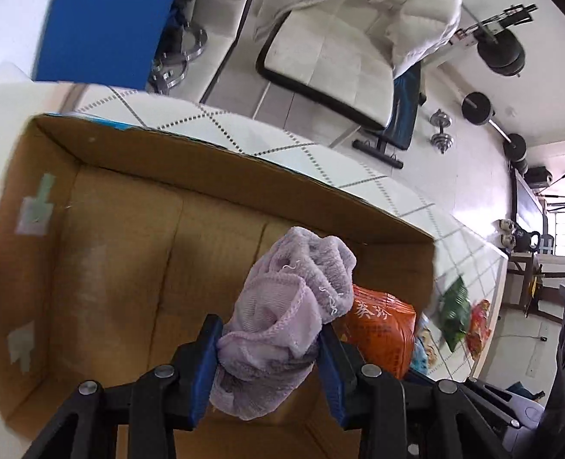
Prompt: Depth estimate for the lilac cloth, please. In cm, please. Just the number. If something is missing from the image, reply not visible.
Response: 9.4

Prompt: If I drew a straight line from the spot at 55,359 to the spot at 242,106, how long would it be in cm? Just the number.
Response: 106.5

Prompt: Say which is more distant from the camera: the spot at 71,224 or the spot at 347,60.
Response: spot at 347,60

